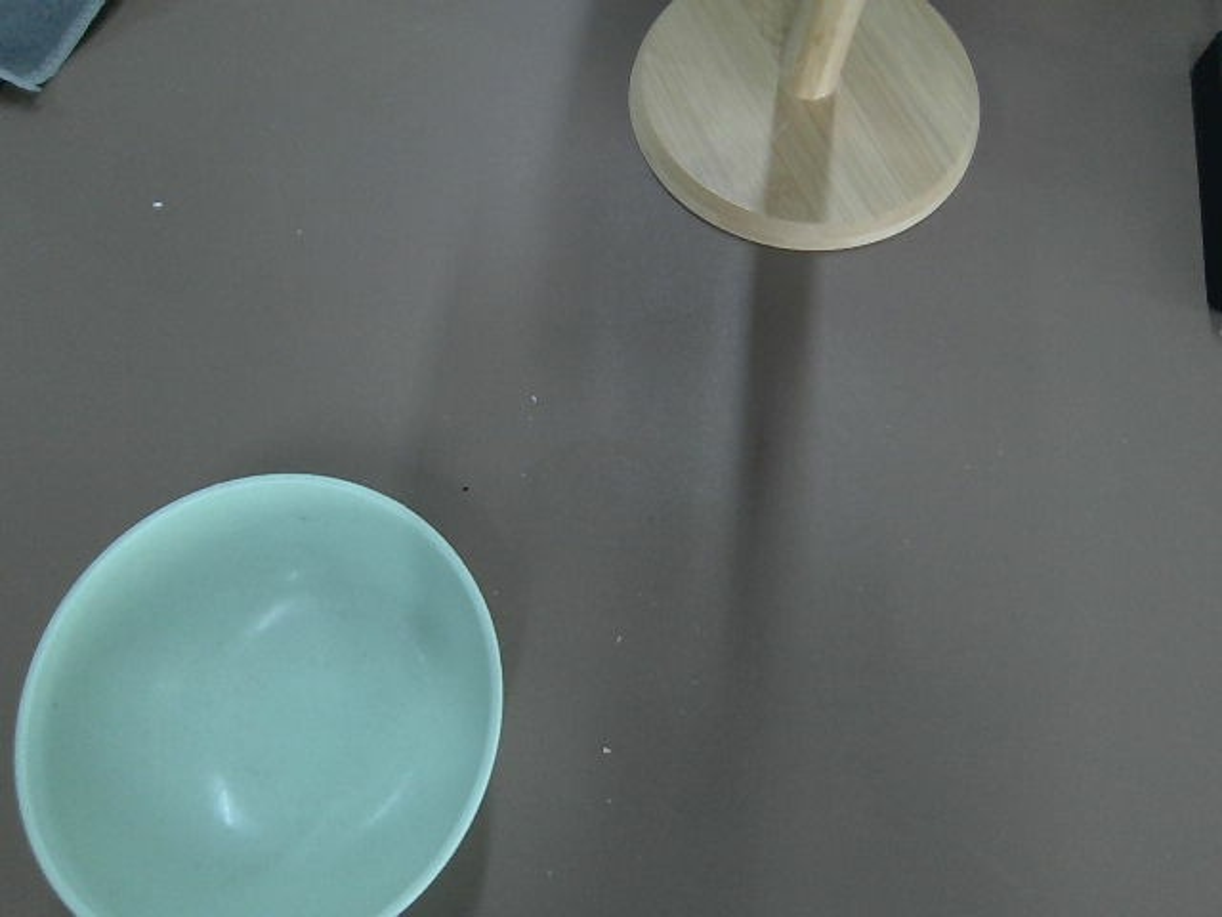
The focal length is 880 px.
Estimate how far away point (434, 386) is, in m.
0.34
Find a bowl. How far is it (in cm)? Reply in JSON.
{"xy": [260, 711], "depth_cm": 29.5}
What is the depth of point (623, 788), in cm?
29.3
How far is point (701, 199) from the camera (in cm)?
36.3
